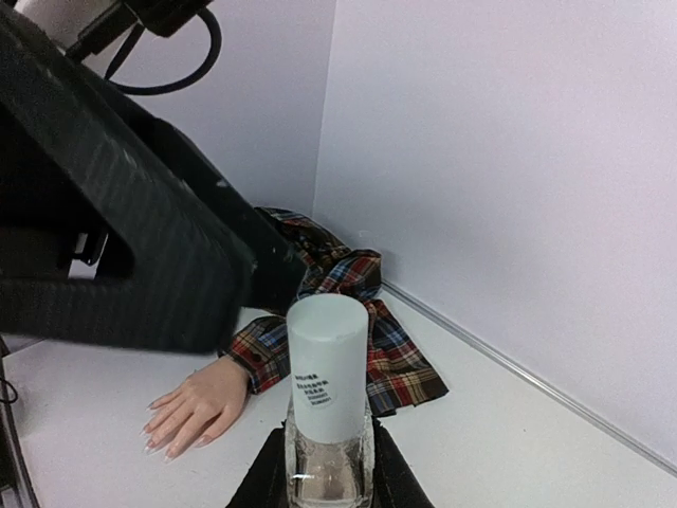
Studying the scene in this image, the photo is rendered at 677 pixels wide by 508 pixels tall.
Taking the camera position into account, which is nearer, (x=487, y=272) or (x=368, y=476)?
(x=368, y=476)

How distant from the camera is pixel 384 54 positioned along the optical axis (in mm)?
618

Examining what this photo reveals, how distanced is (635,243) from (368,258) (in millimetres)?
460

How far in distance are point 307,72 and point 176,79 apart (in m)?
0.288

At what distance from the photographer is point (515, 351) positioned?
1.995 feet

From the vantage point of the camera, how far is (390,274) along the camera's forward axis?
782mm

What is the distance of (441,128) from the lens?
0.591 meters

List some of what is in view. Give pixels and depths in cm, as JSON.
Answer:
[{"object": "bottle", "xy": [328, 450], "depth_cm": 7.3}]

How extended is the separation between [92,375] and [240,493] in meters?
0.542

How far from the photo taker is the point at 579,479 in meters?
0.387

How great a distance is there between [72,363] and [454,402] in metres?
0.609

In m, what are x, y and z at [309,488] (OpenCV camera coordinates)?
(-0.005, 0.052, 0.069)

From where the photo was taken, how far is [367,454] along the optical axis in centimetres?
7.6

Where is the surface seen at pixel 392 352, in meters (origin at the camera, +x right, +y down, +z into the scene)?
(0.103, 0.164, 0.589)

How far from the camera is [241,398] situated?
0.462 m

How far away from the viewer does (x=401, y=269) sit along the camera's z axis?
0.757 meters

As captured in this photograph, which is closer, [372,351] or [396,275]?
[372,351]

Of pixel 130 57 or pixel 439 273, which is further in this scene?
pixel 439 273
